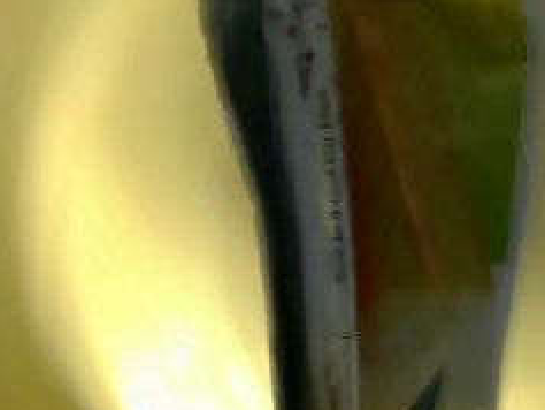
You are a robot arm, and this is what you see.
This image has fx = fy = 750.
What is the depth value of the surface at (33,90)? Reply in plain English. From the viewpoint of this photo, the surface at (33,90) is 4.9 in away.
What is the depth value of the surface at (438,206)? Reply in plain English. From the viewpoint of this photo, the surface at (438,206) is 4.6 in away.
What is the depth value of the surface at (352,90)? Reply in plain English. From the viewpoint of this photo, the surface at (352,90) is 4.4 in away.
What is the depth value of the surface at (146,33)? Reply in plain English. From the viewpoint of this photo, the surface at (146,33) is 4.9 in away.
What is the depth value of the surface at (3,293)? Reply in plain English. From the viewpoint of this photo, the surface at (3,293) is 5.0 in away.
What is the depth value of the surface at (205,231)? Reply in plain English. From the viewpoint of this photo, the surface at (205,231) is 5.1 in away.
